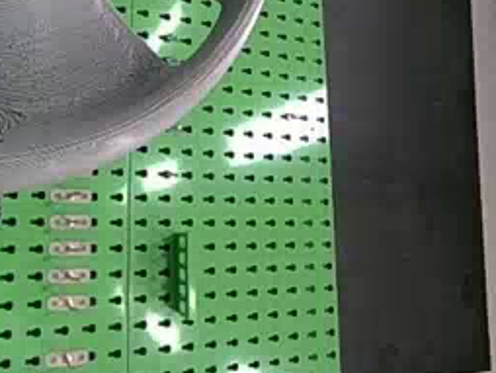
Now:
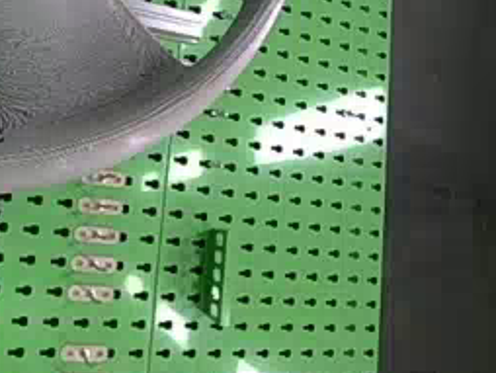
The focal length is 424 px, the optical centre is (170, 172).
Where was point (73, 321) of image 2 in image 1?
[54, 329]
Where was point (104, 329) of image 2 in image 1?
[83, 334]
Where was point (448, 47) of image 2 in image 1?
[380, 48]
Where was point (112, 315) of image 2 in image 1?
[90, 321]
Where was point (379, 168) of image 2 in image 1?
[325, 164]
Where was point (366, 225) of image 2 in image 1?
[317, 216]
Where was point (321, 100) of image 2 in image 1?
[266, 107]
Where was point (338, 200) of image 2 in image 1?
[290, 196]
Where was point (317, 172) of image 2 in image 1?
[268, 173]
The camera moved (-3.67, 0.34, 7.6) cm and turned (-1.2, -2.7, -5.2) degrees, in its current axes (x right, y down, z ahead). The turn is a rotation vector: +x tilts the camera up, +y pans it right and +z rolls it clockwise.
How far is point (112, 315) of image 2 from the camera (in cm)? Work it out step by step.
Same point in image 1: (90, 321)
Lens distortion: small
Corrected for the turn = (90, 321) rotated by (1.2, 2.7, 5.2) degrees = (98, 303)
Parallax in x = 98 - 112 = -14 px
Pixels from centre = 98 - 170 = -72 px
Depth = (focal length * move right - pixels from centre * move ahead) / parallax = (424 * (-3.67) - (-72) * 7.6) / (-14) = (-1556.08 - (-547.2)) / (-14) = -1008.88 / (-14) = 72.1 cm
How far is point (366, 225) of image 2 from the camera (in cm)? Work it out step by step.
Same point in image 1: (317, 216)
Lens distortion: small
Corrected for the turn = (317, 216) rotated by (1.2, 2.7, 5.2) degrees = (335, 222)
Parallax in x = 335 - 366 = -31 px
Pixels from centre = 335 - 170 = 165 px
Depth = (focal length * move right - pixels from centre * move ahead) / parallax = (424 * (-3.67) - 165 * 7.6) / (-31) = (-1556.08 - 1254) / (-31) = -2810.08 / (-31) = 90.6 cm
